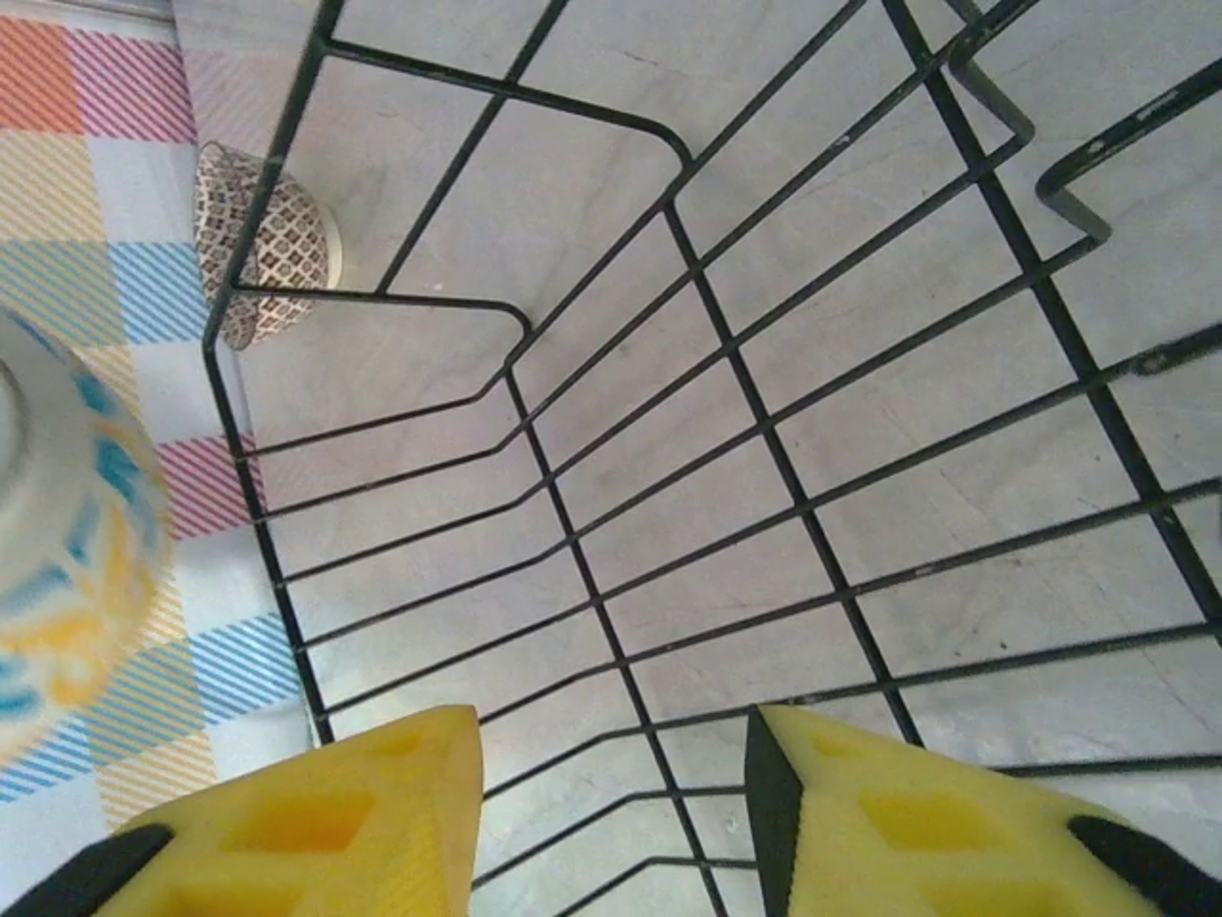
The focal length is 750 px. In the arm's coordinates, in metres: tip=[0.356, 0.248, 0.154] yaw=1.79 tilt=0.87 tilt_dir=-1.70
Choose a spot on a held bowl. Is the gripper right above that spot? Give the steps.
Held bowl: pixel (67, 543)
Spot straight below the gripper: (1037, 520)
Offset right in the picture: about -0.116 m
Offset up in the picture: about 0.008 m (measured in the arm's xy plane; from this camera angle, the point appears below the landing spot)
Picture right, in the arm's axes = (cos(yaw), sin(yaw)) = (cos(1.79), sin(1.79)) = (-0.217, 0.976)
Picture up, in the arm's axes = (-sin(yaw), cos(yaw)) = (-0.976, -0.217)
Move = offset right * picture right + offset up * picture up = -0.116 * (-0.217, 0.976) + 0.008 * (-0.976, -0.217) = (0.017, -0.115) m
Goal = tip + move = (0.356, 0.248) + (0.017, -0.115) = (0.373, 0.133) m
Length of the move = sqrt(0.017^2 + (-0.115)^2) = 0.116 m
Lined up (within 0.02 m)? 0.116 >= 0.02, so no
